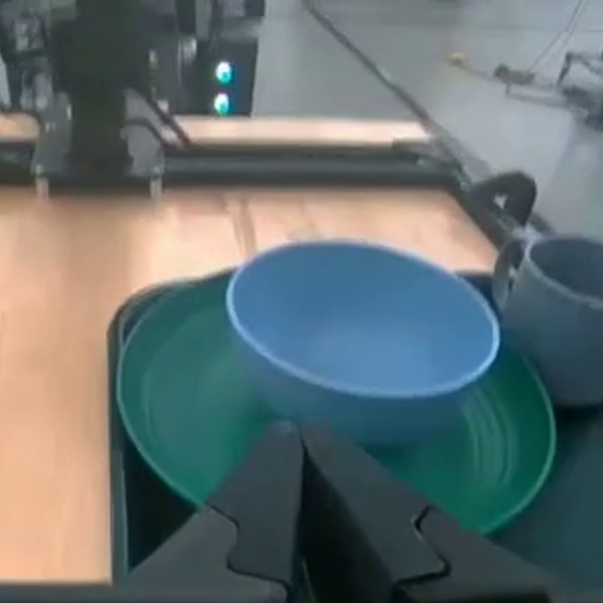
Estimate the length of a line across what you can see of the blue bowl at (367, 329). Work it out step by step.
Actual size ≈ 14.3 cm
Edge pixels: (227, 296), (474, 378)
Apparent size = √((474 − 227)² + (378 − 296)²) = 260 px
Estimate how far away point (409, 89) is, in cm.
380.3
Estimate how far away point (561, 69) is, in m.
3.958
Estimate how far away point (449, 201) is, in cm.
67.6
